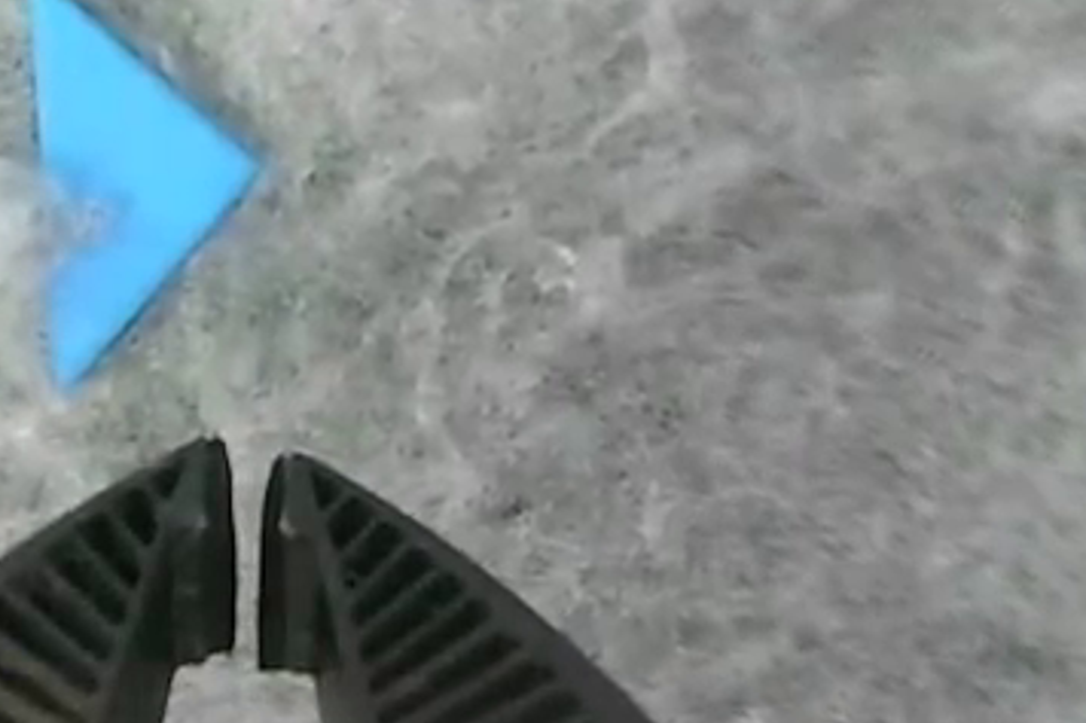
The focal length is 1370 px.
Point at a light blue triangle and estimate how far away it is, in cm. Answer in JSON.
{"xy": [120, 184], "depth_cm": 15.7}
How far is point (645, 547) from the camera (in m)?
0.16
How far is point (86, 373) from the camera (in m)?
0.16
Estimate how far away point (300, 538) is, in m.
0.12
